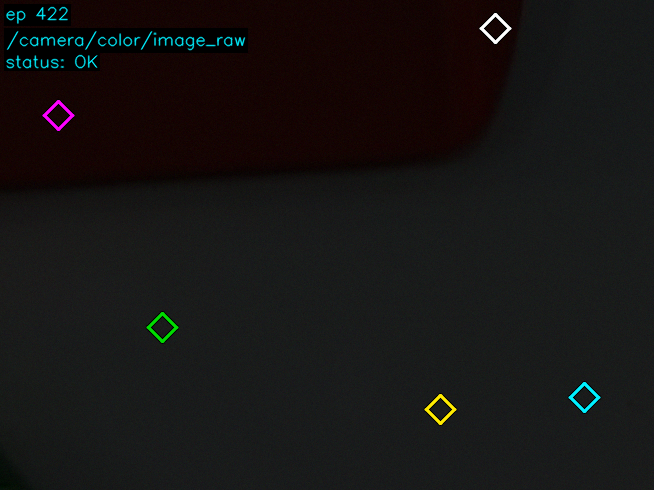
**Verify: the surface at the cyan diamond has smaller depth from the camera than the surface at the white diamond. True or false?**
True.

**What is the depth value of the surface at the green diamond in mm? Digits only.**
486

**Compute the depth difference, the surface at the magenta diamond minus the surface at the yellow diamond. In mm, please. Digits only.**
100

